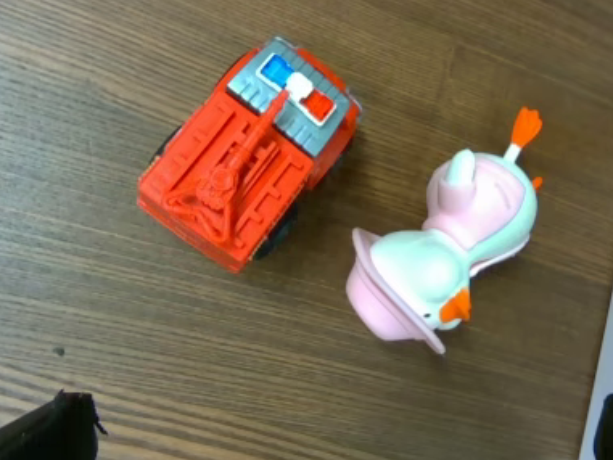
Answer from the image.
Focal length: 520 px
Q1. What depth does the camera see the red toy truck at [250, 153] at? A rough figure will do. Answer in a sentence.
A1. The z-distance from the camera to the red toy truck at [250, 153] is 18 cm.

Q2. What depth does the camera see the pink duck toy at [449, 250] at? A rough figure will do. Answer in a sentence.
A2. The z-distance from the camera to the pink duck toy at [449, 250] is 22 cm.

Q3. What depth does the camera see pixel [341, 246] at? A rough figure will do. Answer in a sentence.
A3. The z-distance from the camera to pixel [341, 246] is 26 cm.

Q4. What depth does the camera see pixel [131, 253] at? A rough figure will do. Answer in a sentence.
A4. The z-distance from the camera to pixel [131, 253] is 24 cm.

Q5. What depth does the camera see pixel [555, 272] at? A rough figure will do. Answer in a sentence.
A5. The z-distance from the camera to pixel [555, 272] is 28 cm.

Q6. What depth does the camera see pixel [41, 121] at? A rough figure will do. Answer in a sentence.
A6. The z-distance from the camera to pixel [41, 121] is 24 cm.

